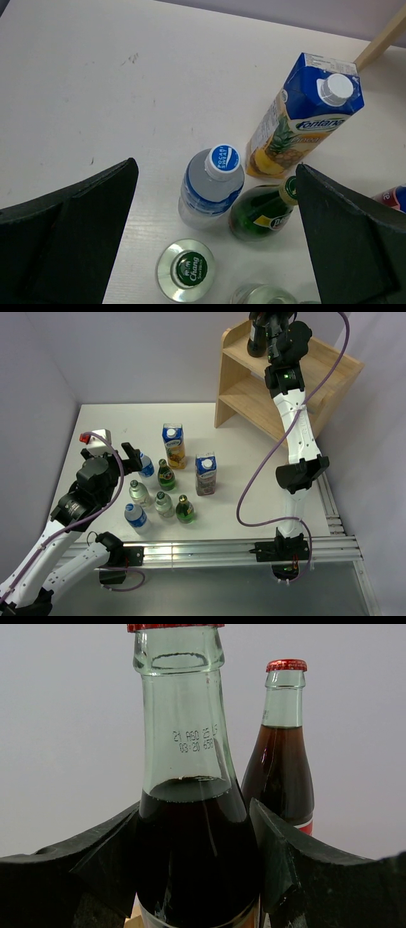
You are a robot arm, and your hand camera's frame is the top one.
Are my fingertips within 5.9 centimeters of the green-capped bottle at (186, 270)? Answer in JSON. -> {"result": false}
